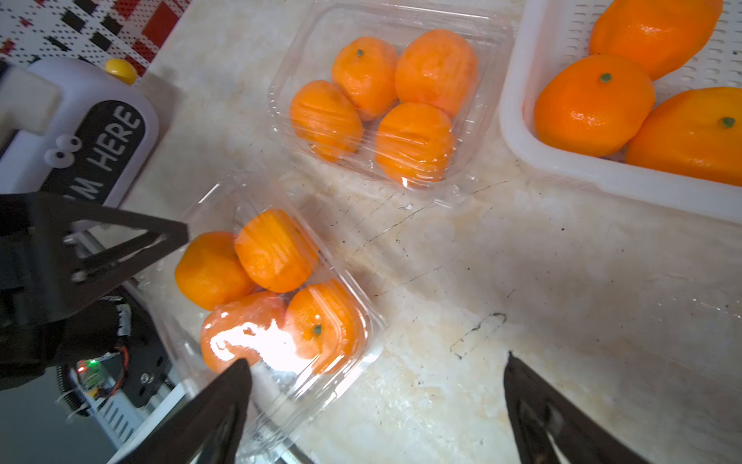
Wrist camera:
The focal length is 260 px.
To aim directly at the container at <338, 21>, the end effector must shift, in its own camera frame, up.
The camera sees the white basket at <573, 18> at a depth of 0.279 m.
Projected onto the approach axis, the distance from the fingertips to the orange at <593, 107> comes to 0.154 m.
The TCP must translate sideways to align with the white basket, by 0.213 m right.
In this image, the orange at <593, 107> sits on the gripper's right.
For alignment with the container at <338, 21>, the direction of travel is left.
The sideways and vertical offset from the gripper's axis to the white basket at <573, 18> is 0.213 m right and 0.152 m up.
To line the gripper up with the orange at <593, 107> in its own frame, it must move 0.077 m up.
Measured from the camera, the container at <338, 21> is 0.357 m away.
